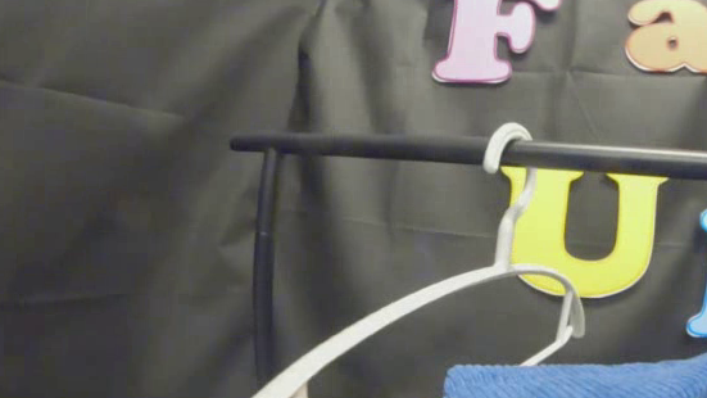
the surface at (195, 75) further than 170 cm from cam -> no
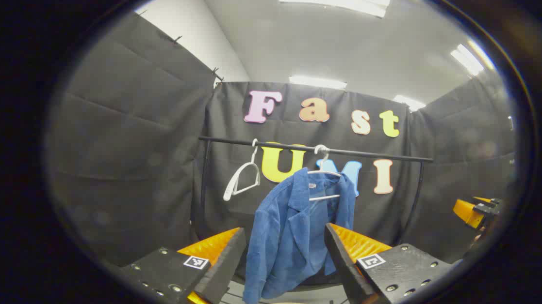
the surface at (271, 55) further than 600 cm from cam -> no
